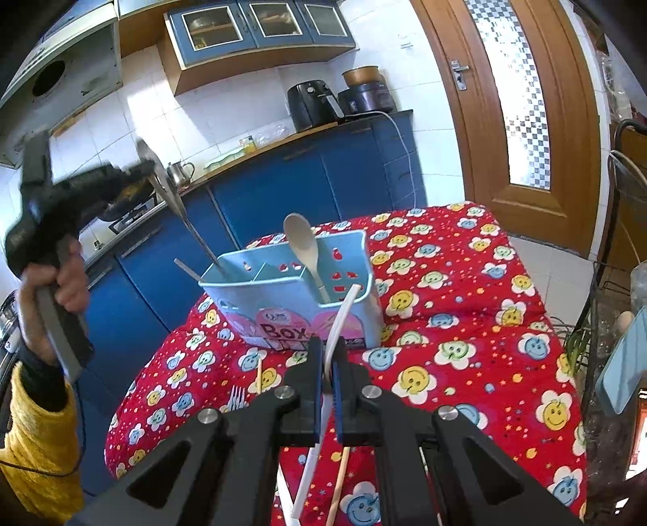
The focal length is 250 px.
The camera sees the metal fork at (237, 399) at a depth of 25 centimetres.
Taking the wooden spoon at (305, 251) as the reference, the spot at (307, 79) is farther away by 99 centimetres.
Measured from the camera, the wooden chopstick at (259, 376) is 27 centimetres away.
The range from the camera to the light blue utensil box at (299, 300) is 22 centimetres.
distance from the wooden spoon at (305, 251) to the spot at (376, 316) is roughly 10 centimetres
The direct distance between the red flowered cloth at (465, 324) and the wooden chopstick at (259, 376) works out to 24 centimetres.
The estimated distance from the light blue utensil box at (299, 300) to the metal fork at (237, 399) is 14 centimetres.
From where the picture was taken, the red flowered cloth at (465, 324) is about 25 centimetres away.
